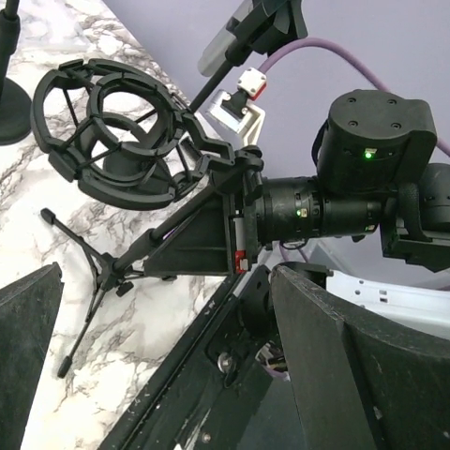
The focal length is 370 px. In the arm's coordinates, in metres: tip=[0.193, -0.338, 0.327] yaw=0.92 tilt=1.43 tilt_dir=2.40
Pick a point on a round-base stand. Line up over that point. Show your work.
Round-base stand: pixel (1, 124)
Where the gripper would land: (21, 376)
Offset right in the image ≈ -0.091 m
Offset up in the image ≈ 0.293 m
Image right, in the arm's axes = (cos(yaw), sin(yaw)) = (cos(0.92), sin(0.92)) = (0.606, 0.796)
Image up, in the arm's axes = (-sin(yaw), cos(yaw)) = (-0.796, 0.606)
Move = offset right · image right + offset up · image up = -0.091 · (0.606, 0.796) + 0.293 · (-0.796, 0.606) = (-0.288, 0.105) m
Goal = tip + move = (0.193, -0.338) + (-0.288, 0.105) = (-0.095, -0.233) m
Distance to move = √((-0.288)² + 0.105²) = 0.307 m
Already lined up (within 0.02 m)? 0.307 ≥ 0.02, so no
